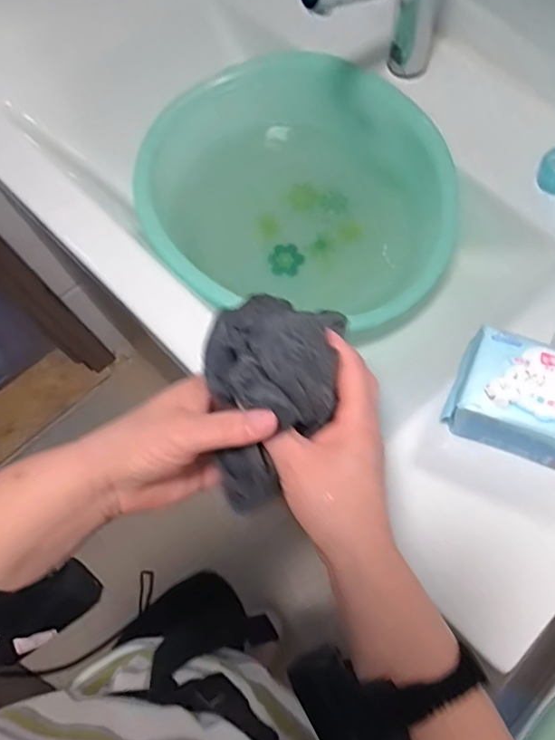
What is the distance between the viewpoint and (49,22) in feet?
2.674

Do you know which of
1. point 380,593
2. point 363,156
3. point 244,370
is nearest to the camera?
point 380,593

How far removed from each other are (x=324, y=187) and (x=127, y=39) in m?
0.362

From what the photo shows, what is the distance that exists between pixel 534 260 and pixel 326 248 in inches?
10.08

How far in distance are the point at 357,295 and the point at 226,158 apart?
9.85 inches

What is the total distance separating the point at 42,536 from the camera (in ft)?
1.039

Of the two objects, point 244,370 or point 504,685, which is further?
point 504,685

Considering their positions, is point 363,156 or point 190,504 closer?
point 363,156

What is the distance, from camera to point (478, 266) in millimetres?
605

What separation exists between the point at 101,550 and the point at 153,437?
92.8 centimetres

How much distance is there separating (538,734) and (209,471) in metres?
0.792

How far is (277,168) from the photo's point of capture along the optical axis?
28.46 inches

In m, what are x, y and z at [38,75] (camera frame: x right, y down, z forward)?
(-0.318, -0.396, 0.808)

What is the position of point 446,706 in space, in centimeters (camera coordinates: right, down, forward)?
(8.7, 17.2, 25.2)

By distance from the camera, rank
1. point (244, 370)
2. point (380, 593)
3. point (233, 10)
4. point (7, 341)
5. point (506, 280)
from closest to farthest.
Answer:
point (380, 593)
point (244, 370)
point (506, 280)
point (233, 10)
point (7, 341)

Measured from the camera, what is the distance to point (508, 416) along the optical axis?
40.5 cm

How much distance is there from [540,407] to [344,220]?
38.9 cm

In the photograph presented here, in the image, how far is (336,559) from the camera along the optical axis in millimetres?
288

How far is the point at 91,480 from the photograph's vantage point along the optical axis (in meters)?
0.315

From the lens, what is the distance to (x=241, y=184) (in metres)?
0.726

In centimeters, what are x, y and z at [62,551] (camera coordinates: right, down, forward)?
(-12.8, 11.0, 33.0)

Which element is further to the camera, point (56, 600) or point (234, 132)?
point (234, 132)

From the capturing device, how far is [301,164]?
28.29 inches
